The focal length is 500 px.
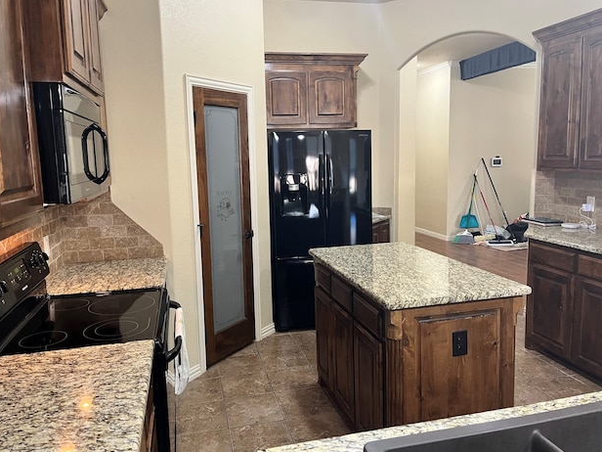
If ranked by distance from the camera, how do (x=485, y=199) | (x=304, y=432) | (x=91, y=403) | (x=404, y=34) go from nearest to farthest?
(x=91, y=403) < (x=304, y=432) < (x=404, y=34) < (x=485, y=199)

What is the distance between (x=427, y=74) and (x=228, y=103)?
20.4ft

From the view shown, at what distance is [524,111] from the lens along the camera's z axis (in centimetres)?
864

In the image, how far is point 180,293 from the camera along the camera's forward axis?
11.2 ft

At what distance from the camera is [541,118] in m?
3.92

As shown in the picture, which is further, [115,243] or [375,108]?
[375,108]

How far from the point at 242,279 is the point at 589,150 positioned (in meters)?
2.71

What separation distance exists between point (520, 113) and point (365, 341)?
7.54 metres

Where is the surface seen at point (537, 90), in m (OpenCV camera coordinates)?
(1.96, -1.12, 4.18)

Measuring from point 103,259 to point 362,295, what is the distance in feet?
5.76

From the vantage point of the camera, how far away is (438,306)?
216cm

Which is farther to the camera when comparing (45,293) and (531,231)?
(531,231)

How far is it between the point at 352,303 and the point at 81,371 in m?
1.38

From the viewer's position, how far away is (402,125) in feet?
17.6

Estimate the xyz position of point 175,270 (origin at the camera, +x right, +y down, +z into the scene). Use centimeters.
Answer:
(-84, 30, 336)

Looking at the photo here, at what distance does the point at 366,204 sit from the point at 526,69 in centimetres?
567

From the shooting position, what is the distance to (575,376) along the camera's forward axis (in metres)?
3.41

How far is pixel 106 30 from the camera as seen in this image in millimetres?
3081

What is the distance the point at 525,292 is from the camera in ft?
7.28

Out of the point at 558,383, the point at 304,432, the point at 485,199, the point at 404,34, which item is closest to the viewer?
the point at 304,432

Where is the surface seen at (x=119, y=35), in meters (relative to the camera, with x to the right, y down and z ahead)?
(-1.12, -1.17, 3.10)

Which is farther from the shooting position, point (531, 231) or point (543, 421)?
point (531, 231)

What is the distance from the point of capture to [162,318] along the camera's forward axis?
2.16 m
